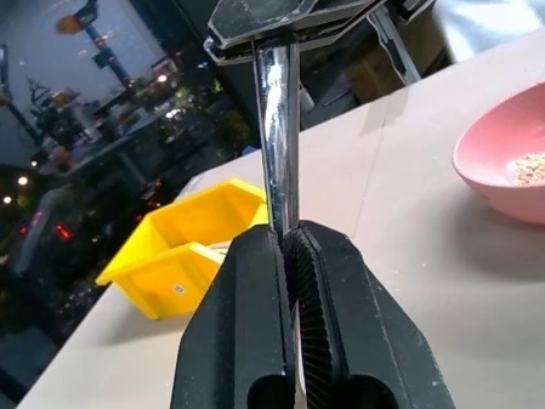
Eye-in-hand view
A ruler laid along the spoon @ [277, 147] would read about 1.5 inches.
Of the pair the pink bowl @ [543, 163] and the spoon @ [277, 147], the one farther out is the pink bowl.
